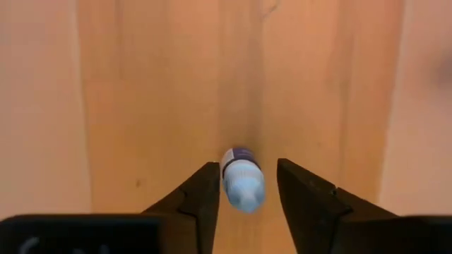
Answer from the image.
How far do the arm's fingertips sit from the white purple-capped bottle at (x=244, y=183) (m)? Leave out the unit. 0.017
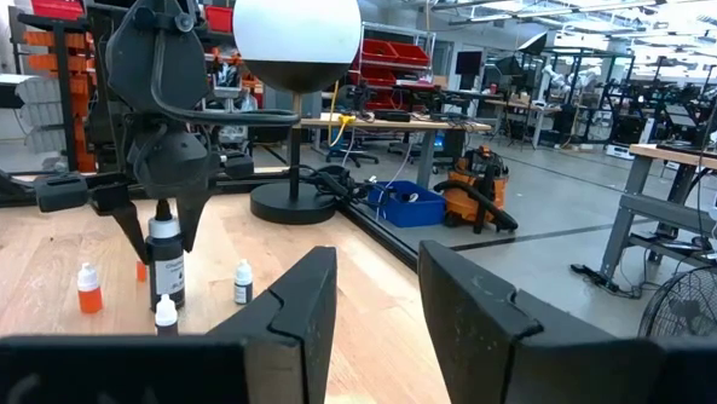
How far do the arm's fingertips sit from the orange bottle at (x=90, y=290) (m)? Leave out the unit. 0.383
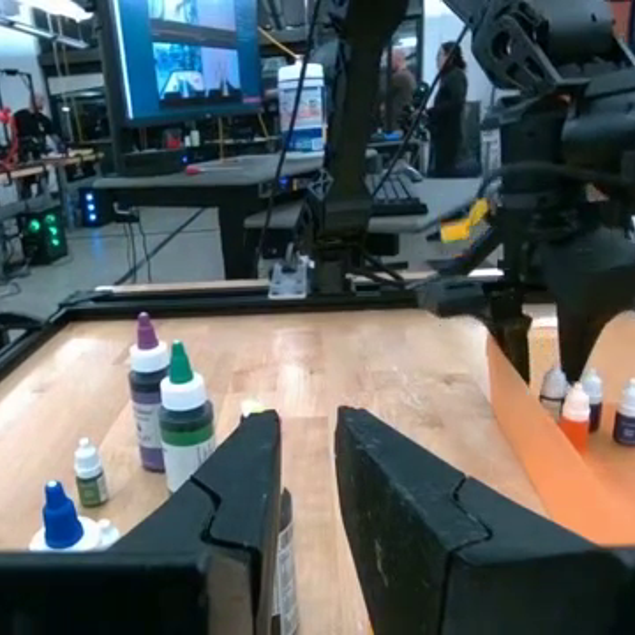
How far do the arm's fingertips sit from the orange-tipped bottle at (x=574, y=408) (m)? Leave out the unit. 0.395
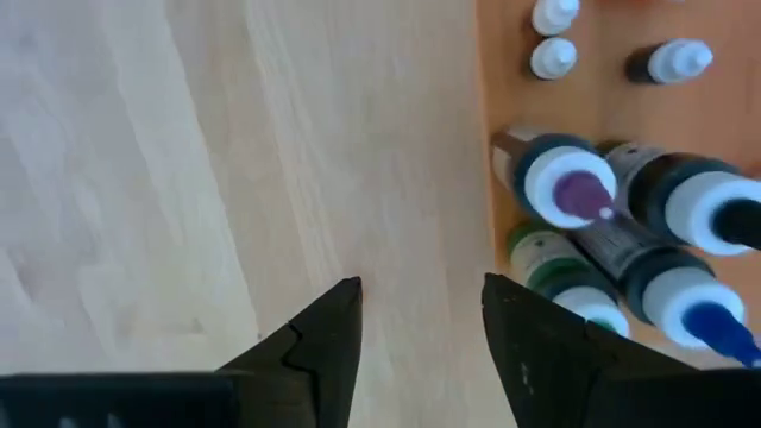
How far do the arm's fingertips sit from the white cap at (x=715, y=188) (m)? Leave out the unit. 0.112
